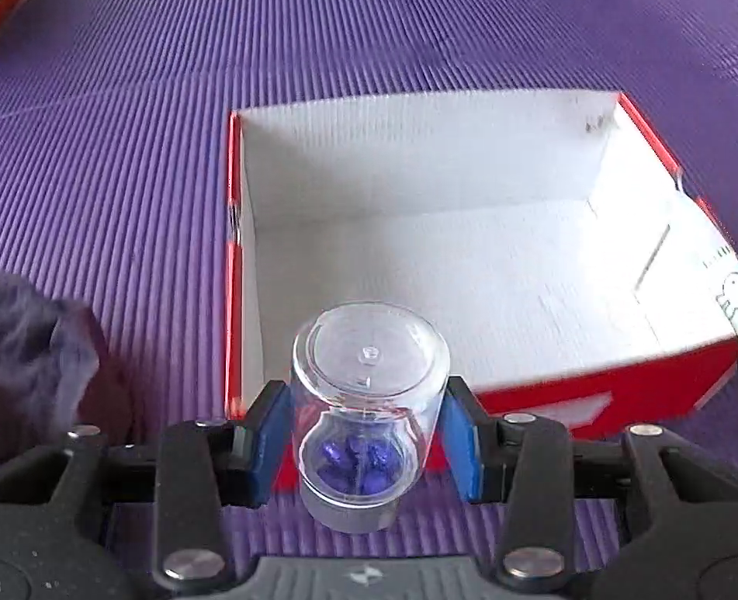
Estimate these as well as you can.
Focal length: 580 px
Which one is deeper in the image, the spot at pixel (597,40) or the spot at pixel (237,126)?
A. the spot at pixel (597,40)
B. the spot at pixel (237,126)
A

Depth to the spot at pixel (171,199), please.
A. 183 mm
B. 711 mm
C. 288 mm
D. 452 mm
D

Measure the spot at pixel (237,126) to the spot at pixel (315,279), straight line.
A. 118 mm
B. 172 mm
A

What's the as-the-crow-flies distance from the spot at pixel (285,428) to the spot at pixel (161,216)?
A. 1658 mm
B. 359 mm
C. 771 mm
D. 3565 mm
B

